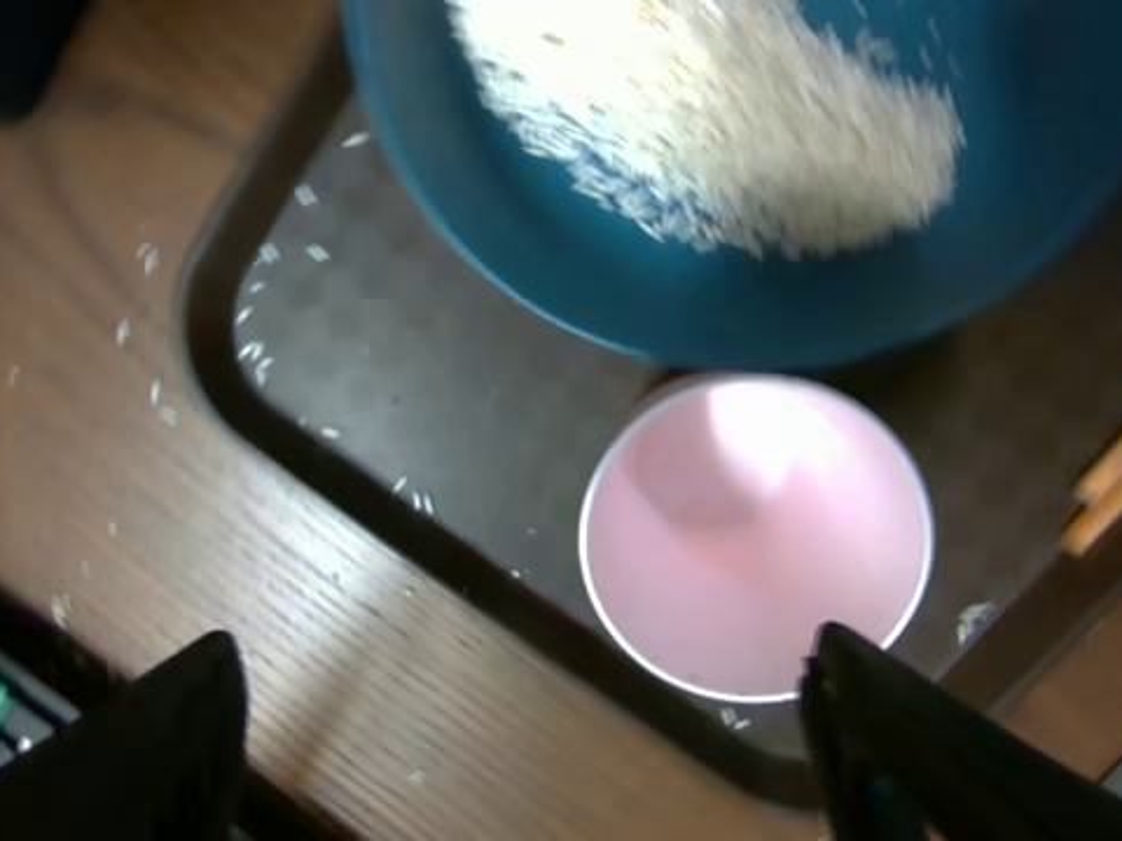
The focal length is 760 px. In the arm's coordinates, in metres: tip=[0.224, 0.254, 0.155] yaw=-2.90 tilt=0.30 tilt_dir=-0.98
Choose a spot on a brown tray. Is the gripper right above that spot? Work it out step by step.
Brown tray: pixel (449, 400)
Spot straight below the gripper: (565, 450)
Gap right in the image ≈ -0.038 m
Gap up in the image ≈ 0.016 m
Image right, in the arm's axes = (cos(yaw), sin(yaw)) = (cos(-2.90), sin(-2.90)) = (-0.971, -0.239)
Image up, in the arm's axes = (-sin(yaw), cos(yaw)) = (0.239, -0.971)
Move = gap right × image right + gap up × image up = -0.038 × (-0.971, -0.239) + 0.016 × (0.239, -0.971) = (0.041, -0.006) m
Target = tip + move = (0.224, 0.254) + (0.041, -0.006) = (0.265, 0.248) m
Length of the move = √(0.041² + (-0.006)²) = 0.041 m
Lined up (within 0.02 m)? 0.041 ≥ 0.02, so no
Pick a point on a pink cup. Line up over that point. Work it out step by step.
Pink cup: pixel (758, 538)
Spot straight below the gripper: (565, 450)
Gap right in the image ≈ 0.063 m
Gap up in the image ≈ -0.027 m
Image right, in the arm's axes = (cos(yaw), sin(yaw)) = (cos(-2.90), sin(-2.90)) = (-0.971, -0.239)
Image up, in the arm's axes = (-sin(yaw), cos(yaw)) = (0.239, -0.971)
Move = gap right × image right + gap up × image up = 0.063 × (-0.971, -0.239) + (-0.027) × (0.239, -0.971) = (-0.068, 0.011) m
Target = tip + move = (0.224, 0.254) + (-0.068, 0.011) = (0.156, 0.265) m
Length of the move = √((-0.068)² + 0.011²) = 0.069 m
Lined up before the move (within 0.02 m)? 0.069 ≥ 0.02, so no
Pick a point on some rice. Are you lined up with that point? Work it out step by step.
Rice: pixel (730, 117)
Spot straight below the gripper: (565, 450)
Gap right in the image ≈ 0.048 m
Gap up in the image ≈ 0.103 m
Image right, in the arm's axes = (cos(yaw), sin(yaw)) = (cos(-2.90), sin(-2.90)) = (-0.971, -0.239)
Image up, in the arm's axes = (-sin(yaw), cos(yaw)) = (0.239, -0.971)
Move = gap right × image right + gap up × image up = 0.048 × (-0.971, -0.239) + 0.103 × (0.239, -0.971) = (-0.022, -0.111) m
Target = tip + move = (0.224, 0.254) + (-0.022, -0.111) = (0.202, 0.143) m
Length of the move = √((-0.022)² + (-0.111)²) = 0.113 m
Lined up (within 0.02 m)? 0.113 ≥ 0.02, so no
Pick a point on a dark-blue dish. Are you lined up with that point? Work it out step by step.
Dark-blue dish: pixel (1104, 117)
Spot straight below the gripper: (565, 450)
Gap right in the image ≈ 0.132 m
Gap up in the image ≈ 0.093 m
Image right, in the arm's axes = (cos(yaw), sin(yaw)) = (cos(-2.90), sin(-2.90)) = (-0.971, -0.239)
Image up, in the arm's axes = (-sin(yaw), cos(yaw)) = (0.239, -0.971)
Move = gap right × image right + gap up × image up = 0.132 × (-0.971, -0.239) + 0.093 × (0.239, -0.971) = (-0.106, -0.122) m
Target = tip + move = (0.224, 0.254) + (-0.106, -0.122) = (0.118, 0.132) m
Length of the move = √((-0.106)² + (-0.122)²) = 0.162 m
Lined up (within 0.02 m)? 0.162 ≥ 0.02, so no
